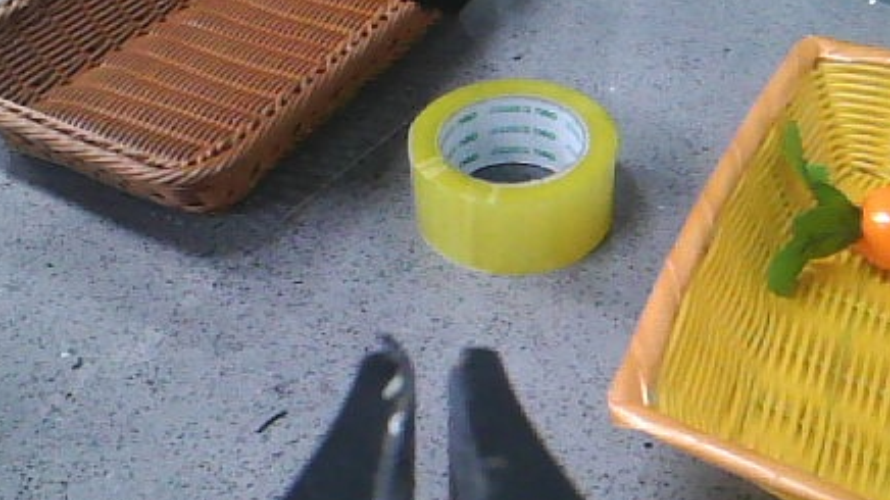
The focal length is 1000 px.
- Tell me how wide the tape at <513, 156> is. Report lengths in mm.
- 103 millimetres
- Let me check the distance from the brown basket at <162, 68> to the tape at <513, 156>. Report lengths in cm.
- 25.6 centimetres
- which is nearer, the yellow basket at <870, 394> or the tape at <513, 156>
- the yellow basket
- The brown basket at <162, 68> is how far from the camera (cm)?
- 68.2 centimetres
